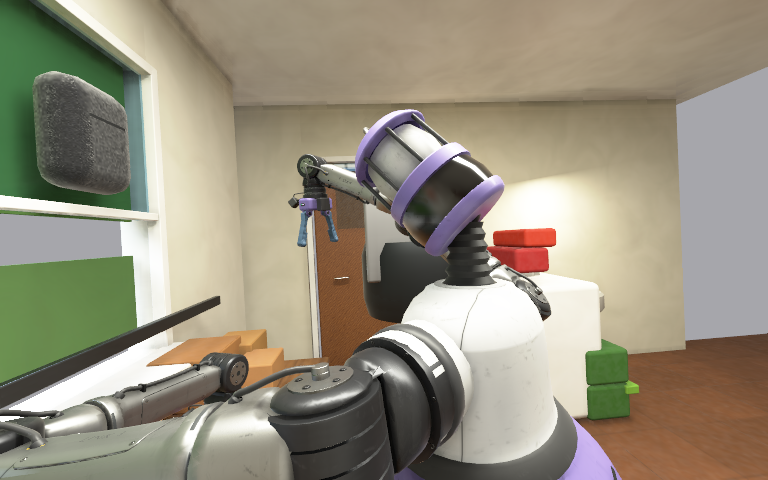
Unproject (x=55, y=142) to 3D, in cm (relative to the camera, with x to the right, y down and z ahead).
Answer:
(-102.0, -30.3, 93.7)

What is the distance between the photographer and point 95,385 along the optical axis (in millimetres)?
1080

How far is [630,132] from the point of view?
3.20 metres

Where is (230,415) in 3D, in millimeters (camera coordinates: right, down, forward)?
(-119, 136, 233)

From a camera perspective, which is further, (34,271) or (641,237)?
(641,237)

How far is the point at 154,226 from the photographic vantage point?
1.46 metres

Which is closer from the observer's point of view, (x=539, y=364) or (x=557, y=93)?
(x=539, y=364)

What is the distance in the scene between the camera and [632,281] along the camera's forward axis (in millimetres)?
3214

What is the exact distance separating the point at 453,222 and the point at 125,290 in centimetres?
163.7

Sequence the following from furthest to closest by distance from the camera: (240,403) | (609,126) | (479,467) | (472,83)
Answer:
(609,126)
(472,83)
(479,467)
(240,403)

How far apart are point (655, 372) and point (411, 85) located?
3448mm

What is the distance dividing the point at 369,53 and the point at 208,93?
115.5cm

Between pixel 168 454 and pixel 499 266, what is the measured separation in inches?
24.16

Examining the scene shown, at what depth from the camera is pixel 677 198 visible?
10.656 ft

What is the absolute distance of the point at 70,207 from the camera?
1015 mm

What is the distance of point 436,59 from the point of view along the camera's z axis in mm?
2274

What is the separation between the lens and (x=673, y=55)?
7.826 feet

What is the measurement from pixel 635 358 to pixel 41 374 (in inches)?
168.04

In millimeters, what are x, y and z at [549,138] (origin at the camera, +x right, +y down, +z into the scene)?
(1714, -1051, 3126)

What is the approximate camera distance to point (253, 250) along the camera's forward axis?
2.89 m

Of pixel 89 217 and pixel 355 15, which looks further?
pixel 355 15

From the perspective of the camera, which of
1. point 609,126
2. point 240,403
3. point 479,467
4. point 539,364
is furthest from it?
point 609,126

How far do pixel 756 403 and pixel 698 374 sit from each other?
47.0 cm
